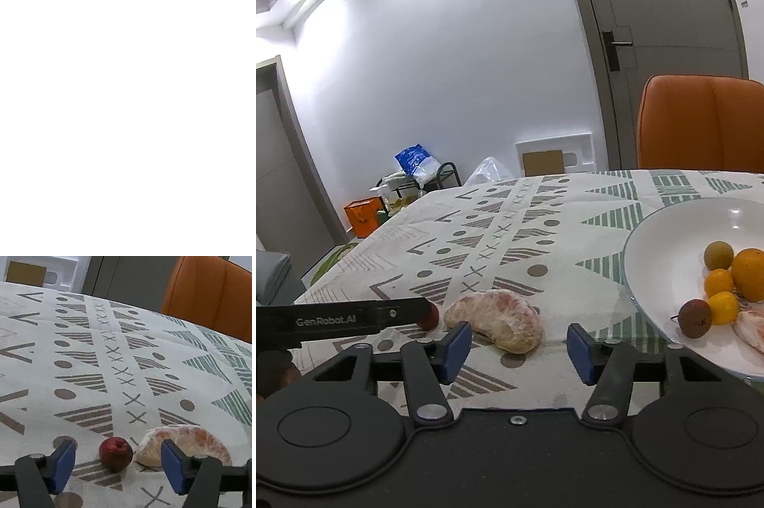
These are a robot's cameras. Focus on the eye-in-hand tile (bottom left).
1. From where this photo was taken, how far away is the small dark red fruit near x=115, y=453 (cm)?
It's roughly 17.5 centimetres from the lens.
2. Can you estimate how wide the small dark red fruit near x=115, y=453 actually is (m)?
Just about 0.024 metres.
